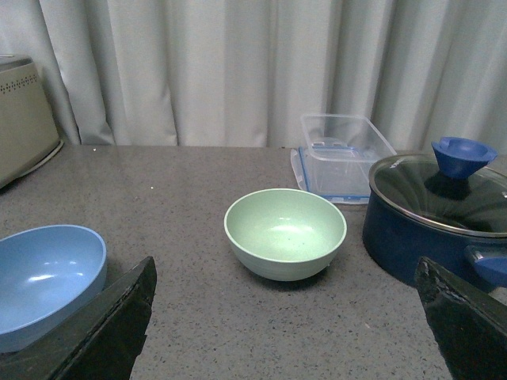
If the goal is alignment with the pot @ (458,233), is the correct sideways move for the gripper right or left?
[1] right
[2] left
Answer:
1
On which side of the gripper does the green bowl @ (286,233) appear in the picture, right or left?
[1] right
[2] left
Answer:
1
